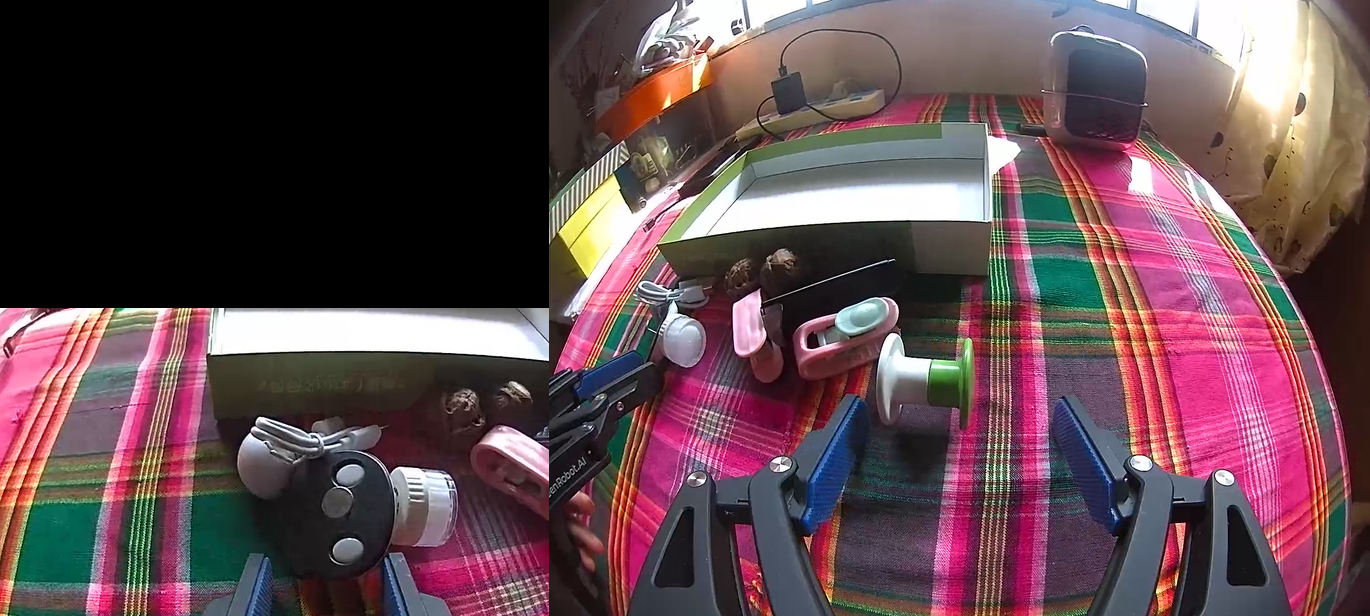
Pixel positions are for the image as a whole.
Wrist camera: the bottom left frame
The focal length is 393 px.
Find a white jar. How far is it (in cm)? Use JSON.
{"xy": [423, 504], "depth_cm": 12.2}
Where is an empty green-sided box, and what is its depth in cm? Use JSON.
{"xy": [389, 380], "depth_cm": 17.3}
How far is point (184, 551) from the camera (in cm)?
13.2
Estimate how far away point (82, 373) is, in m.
0.191
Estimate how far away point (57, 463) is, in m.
0.151
